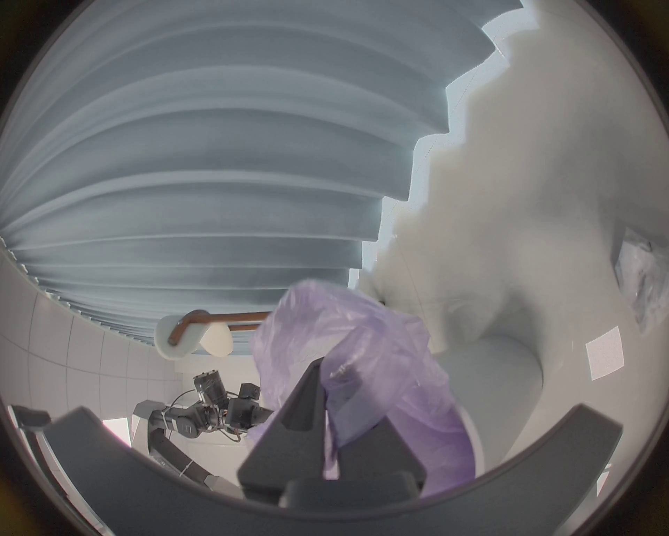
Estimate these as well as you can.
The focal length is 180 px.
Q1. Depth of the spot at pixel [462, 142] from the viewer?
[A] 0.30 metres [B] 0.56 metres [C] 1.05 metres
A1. [A]

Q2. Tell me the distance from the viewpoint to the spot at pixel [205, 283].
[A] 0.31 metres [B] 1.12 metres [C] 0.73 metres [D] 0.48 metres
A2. [C]

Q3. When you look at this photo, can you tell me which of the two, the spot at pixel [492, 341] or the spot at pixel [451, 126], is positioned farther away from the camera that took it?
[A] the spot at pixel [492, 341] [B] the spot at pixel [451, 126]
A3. [B]

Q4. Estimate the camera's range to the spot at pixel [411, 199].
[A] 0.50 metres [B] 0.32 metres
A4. [A]

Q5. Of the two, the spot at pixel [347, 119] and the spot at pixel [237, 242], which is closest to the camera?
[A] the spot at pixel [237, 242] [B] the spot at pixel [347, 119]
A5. [B]

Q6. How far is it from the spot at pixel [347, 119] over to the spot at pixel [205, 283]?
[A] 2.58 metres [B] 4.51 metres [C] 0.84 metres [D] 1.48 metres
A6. [C]

